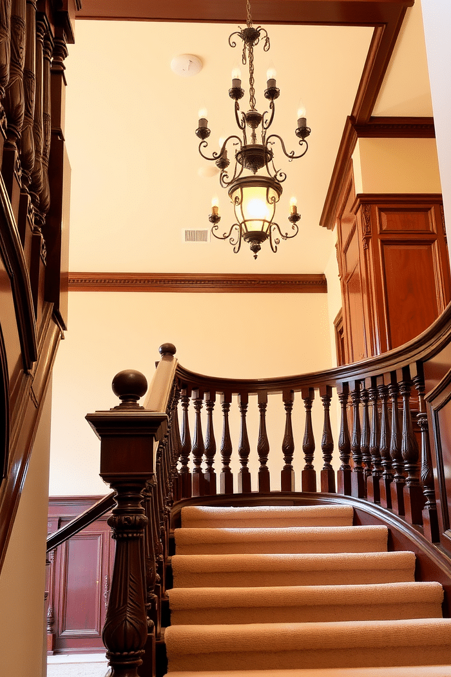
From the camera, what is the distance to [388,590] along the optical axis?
272cm

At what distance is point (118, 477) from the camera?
6.09ft

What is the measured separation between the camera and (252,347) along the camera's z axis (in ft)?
29.0

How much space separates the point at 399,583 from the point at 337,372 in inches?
57.4

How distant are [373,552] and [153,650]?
4.48 ft

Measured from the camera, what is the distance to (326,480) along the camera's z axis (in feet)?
14.2

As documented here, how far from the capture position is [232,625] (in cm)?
256

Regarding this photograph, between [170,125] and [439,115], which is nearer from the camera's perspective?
[439,115]

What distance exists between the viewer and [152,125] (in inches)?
239

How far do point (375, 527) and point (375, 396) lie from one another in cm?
66

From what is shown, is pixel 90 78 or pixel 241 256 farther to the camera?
pixel 241 256

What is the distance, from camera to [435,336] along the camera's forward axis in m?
2.99

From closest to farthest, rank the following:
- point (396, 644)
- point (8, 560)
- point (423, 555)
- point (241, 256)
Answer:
point (8, 560)
point (396, 644)
point (423, 555)
point (241, 256)

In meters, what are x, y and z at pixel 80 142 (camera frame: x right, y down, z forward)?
(-1.26, -1.70, 6.38)

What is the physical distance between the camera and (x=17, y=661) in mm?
1578

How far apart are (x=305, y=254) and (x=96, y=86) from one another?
365 centimetres

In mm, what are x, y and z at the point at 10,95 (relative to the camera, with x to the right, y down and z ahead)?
(-439, -496, 1513)

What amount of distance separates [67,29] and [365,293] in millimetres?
4106

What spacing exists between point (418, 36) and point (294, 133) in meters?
1.54

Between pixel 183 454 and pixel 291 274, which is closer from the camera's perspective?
pixel 183 454

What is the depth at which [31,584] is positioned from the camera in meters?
1.73

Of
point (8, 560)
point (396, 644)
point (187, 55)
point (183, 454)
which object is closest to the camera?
point (8, 560)

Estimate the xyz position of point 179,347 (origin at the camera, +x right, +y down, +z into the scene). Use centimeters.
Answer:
(-56, 12, 881)
